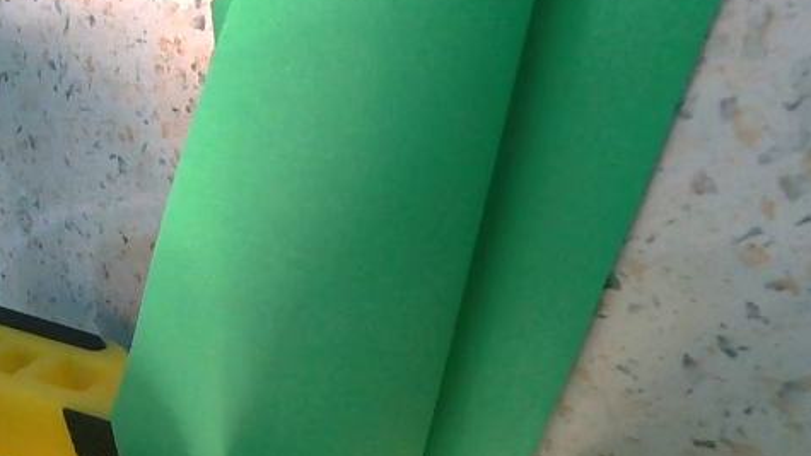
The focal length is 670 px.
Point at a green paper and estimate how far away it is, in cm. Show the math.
Position in the image: (320, 231)
Endpoints: (164, 216), (462, 291)
Size in pixels = sqrt((462 - 164)**2 + (291 - 216)**2) = 307 px
Real size ~ 4.1 cm
Distance = focal length * real size / size in pixels = 670 * 4.1 / 307 = 8.9 cm
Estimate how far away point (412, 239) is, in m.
0.081
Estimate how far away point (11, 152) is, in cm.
16.4
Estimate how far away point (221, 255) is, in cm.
8.8
